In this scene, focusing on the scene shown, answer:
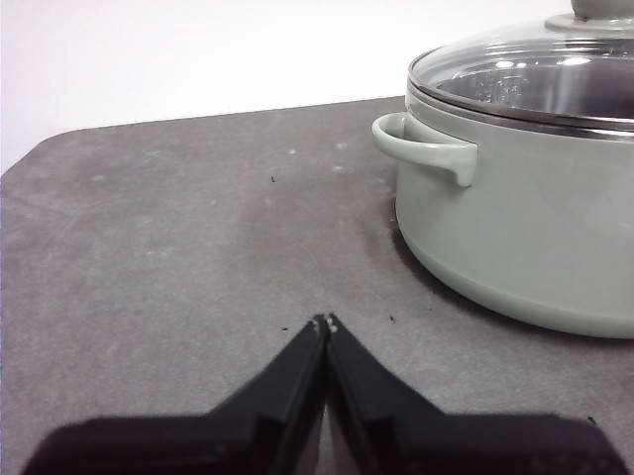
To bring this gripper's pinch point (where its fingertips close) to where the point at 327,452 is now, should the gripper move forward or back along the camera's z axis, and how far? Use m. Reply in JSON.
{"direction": "forward", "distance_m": 0.100}

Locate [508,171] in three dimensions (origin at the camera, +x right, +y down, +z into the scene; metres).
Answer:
(0.096, -0.035, 0.235)

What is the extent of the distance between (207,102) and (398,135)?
0.544m

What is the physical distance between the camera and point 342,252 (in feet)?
1.247

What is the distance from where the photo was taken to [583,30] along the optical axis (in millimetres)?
266

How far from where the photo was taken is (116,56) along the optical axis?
2.286 ft

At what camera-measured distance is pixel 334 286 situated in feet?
1.122

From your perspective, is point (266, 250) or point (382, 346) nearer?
point (382, 346)

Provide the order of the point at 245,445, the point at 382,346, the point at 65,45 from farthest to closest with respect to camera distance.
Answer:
the point at 65,45 > the point at 382,346 > the point at 245,445

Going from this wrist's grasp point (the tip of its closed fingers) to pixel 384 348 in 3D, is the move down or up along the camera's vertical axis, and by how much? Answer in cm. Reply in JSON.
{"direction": "down", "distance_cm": 4.4}

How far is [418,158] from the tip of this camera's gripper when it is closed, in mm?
147

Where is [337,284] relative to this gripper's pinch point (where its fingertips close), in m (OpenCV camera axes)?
(0.010, 0.009, 0.211)

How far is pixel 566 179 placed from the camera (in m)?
0.219

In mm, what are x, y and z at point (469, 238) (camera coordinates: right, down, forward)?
(87, 1, 272)

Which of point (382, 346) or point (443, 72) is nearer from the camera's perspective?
point (382, 346)

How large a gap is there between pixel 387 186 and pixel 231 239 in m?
0.176

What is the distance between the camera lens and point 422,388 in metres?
0.259

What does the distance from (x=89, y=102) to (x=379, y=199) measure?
0.537 m

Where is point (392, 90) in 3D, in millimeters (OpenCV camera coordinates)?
(120, -260, 791)

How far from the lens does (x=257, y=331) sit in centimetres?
30.7

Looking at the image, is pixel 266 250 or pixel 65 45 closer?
pixel 266 250

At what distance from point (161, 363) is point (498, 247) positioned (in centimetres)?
21.9

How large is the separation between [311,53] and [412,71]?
0.470 metres

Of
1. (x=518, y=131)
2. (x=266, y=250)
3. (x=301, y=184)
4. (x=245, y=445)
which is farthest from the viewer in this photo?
(x=301, y=184)

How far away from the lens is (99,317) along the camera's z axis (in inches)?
13.00

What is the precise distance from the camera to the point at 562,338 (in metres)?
0.281

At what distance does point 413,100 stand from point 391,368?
0.554 feet
